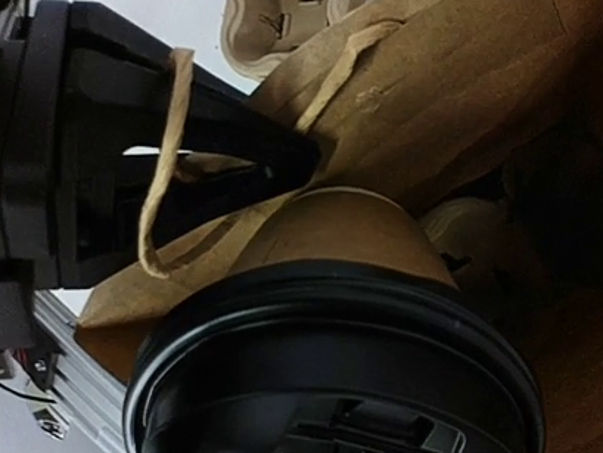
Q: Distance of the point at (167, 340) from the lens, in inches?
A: 3.3 inches
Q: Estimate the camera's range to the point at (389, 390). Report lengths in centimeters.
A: 6.9 centimeters
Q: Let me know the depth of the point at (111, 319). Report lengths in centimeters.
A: 16.6 centimeters
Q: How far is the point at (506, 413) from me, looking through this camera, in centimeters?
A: 7.5 centimeters
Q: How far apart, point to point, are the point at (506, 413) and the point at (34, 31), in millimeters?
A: 123 millimeters
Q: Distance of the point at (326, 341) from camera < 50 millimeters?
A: no
